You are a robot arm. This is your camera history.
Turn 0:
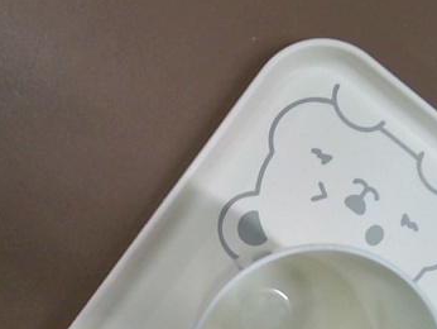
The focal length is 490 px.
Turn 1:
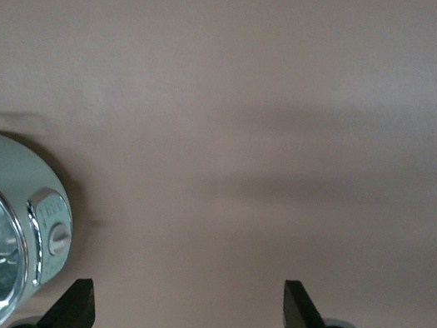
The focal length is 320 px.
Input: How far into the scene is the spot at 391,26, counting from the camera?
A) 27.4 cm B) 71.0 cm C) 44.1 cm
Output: C) 44.1 cm
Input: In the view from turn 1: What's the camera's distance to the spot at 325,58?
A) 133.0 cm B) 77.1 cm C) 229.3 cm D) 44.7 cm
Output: D) 44.7 cm
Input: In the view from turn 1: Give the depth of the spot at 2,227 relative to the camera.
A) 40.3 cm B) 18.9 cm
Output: A) 40.3 cm
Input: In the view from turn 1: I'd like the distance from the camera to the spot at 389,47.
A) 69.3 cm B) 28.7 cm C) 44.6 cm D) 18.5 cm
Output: C) 44.6 cm
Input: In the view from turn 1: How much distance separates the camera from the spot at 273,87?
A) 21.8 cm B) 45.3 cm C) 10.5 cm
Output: B) 45.3 cm
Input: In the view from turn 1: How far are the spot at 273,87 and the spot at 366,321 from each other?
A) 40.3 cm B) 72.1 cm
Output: A) 40.3 cm
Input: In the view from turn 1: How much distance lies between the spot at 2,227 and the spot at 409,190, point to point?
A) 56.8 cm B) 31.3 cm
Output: A) 56.8 cm
